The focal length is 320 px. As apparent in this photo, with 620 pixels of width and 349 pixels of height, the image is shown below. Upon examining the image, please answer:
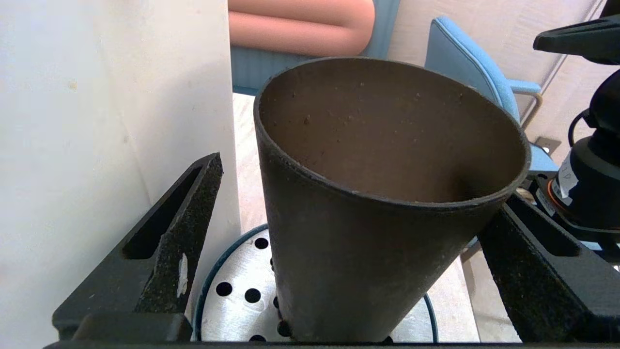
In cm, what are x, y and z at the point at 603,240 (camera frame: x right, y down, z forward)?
(31.5, 6.5, 33.7)

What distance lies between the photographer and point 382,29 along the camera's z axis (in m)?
1.018

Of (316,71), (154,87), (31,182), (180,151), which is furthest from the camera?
(316,71)

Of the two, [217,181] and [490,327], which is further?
[490,327]

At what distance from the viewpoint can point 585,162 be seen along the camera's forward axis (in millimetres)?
326

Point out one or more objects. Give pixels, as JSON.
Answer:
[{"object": "cup", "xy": [378, 194]}]

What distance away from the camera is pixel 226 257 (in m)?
0.183

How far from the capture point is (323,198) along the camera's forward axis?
0.275 ft

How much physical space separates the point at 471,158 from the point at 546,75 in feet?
4.247

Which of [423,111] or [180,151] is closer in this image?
[180,151]

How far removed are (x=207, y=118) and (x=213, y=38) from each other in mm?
32

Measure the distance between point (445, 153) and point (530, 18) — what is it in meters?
1.181

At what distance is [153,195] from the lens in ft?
0.344

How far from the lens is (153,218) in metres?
0.106

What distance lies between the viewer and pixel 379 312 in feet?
0.333

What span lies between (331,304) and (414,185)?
3.48 inches

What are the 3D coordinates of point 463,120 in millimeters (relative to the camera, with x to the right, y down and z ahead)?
(65, -25, 133)

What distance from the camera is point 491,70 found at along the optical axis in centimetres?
57.2
